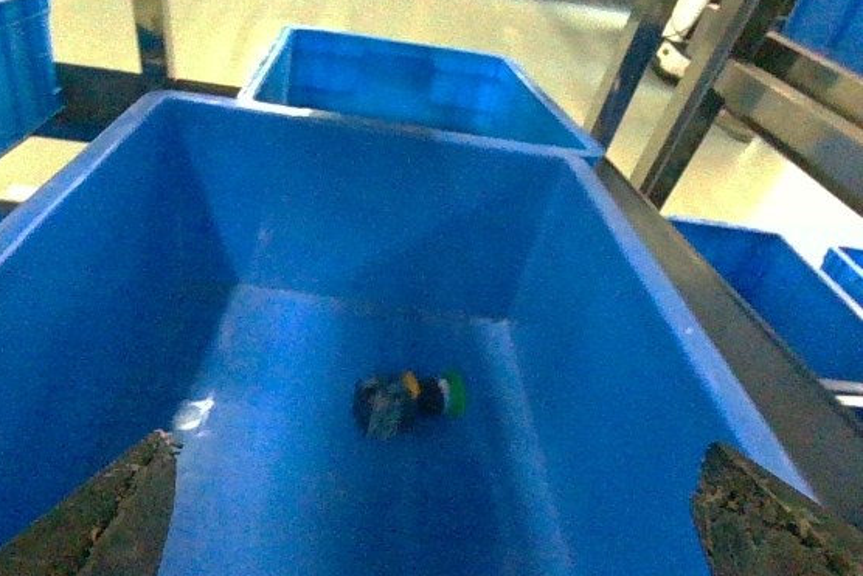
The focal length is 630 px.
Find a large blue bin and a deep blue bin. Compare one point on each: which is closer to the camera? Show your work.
Large blue bin: pixel (233, 260), depth ≈ 56.7 cm
Deep blue bin: pixel (323, 70), depth ≈ 89.7 cm
Depths: 56.7 < 89.7
Closer to the camera: large blue bin
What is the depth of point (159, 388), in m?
0.461
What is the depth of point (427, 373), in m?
0.517
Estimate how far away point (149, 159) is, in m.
0.457
